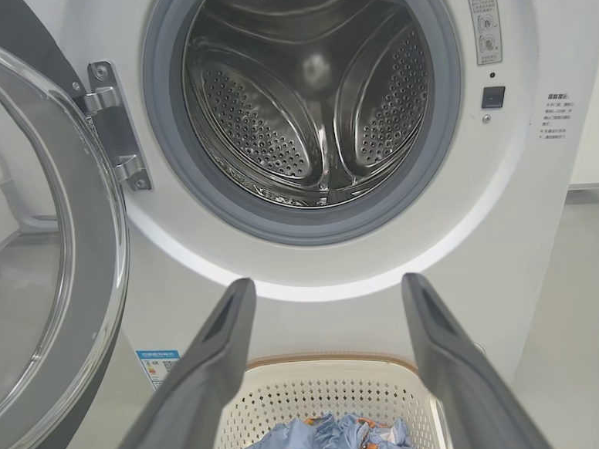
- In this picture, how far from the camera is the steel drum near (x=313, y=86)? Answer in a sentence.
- I'd estimate 17.3 in.
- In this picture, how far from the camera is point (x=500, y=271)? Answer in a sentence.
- I'd estimate 18.5 in.
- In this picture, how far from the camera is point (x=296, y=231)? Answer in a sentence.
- I'd estimate 19.2 in.
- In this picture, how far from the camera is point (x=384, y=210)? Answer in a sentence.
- I'd estimate 18.4 in.
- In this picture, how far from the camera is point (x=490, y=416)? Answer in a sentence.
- I'd estimate 2.6 in.
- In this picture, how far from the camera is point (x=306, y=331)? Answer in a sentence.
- I'd estimate 21.1 in.
